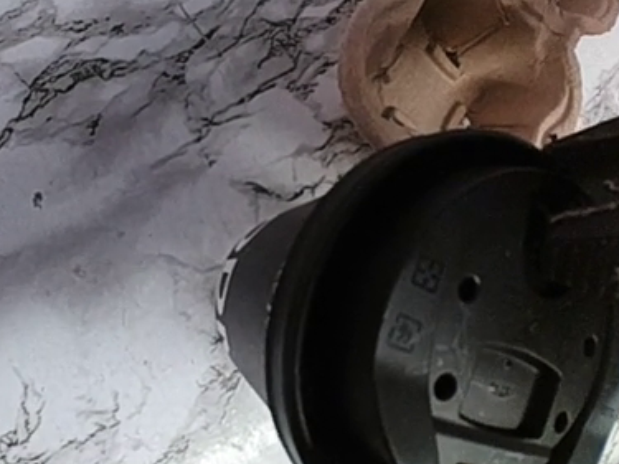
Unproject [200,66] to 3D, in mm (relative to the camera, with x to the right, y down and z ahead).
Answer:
(-40, -60, 195)

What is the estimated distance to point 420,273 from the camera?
3.53 inches

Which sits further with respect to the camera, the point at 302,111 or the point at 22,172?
the point at 302,111

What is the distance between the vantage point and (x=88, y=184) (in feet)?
0.588

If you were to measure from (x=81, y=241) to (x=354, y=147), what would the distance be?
10.9cm

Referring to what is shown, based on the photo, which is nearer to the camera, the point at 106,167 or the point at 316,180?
the point at 106,167

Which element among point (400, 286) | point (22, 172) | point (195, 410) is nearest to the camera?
point (400, 286)

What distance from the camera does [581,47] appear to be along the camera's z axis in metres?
0.280

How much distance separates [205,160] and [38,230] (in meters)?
0.064

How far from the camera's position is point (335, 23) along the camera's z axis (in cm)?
21.7

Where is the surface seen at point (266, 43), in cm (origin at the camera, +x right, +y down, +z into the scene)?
(-1.6, -7.2, 20.5)

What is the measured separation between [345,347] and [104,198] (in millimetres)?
123

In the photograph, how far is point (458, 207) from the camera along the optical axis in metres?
0.093

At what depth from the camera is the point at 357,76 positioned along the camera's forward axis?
0.172 meters

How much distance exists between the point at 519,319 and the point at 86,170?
14.5 centimetres

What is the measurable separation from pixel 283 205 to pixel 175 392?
0.079m

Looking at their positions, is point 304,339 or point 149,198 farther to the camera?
point 149,198

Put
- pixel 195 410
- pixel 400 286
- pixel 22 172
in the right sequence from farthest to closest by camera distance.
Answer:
pixel 195 410 → pixel 22 172 → pixel 400 286

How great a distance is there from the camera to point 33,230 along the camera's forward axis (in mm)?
171

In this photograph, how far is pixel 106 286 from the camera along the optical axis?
0.595ft

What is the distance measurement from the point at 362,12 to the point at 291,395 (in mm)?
130

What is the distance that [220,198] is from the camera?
0.197 metres

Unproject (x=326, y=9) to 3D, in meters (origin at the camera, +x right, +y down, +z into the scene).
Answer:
(0.007, -0.091, 0.216)
